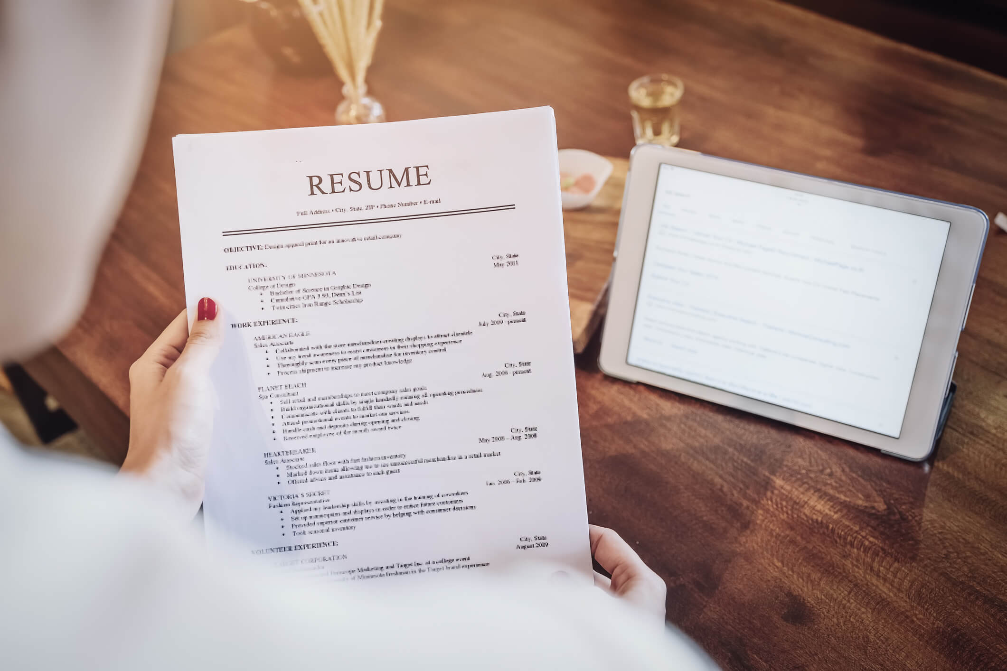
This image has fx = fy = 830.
<question>Which object has the greater depth, the printed resume document or the small white dish? Reply in plain English.</question>
<answer>The more distant is the small white dish.</answer>
<question>How long do you think the glass candle holder at (656, 109) is? Roughly is fine. Reply in plain English.</question>
<answer>close to 0.06 m</answer>
<question>The printed resume document width? Roughly is fine. Reply in plain English.</question>
<answer>Close to 0.20 m.</answer>
<question>If I'm looking through this camera, how far away is the glass candle holder at (656, 109)? Roughly is fine. Reply in plain English.</question>
<answer>0.70 m from the camera.</answer>
<question>Give your best guess for how wide the glass candle holder at (656, 109) is. Roughly is fine. Reply in plain English.</question>
<answer>I'd estimate 0.04 m.</answer>
<question>Along whichever side is longest, how long is the tablet computer? Roughly is fine. Reply in plain English.</question>
<answer>I'd say 0.22 m.</answer>
